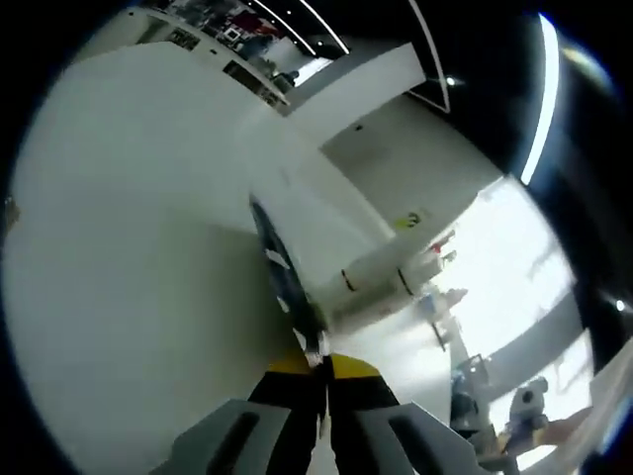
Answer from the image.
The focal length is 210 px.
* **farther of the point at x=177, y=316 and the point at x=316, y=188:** The point at x=316, y=188
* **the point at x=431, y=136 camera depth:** 237.8 cm
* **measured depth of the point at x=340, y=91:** 186.8 cm
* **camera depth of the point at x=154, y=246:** 9.1 cm
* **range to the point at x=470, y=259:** 200.2 cm
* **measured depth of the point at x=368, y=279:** 17.8 cm
